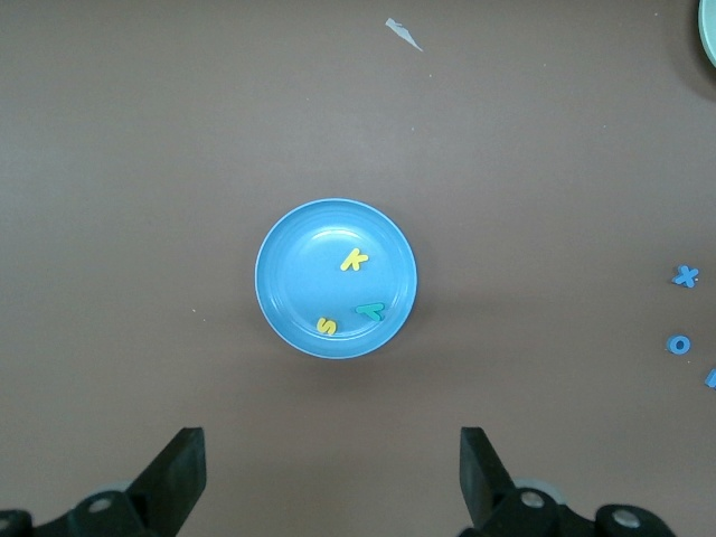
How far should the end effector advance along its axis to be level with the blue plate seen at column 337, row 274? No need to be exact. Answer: About 384 mm.
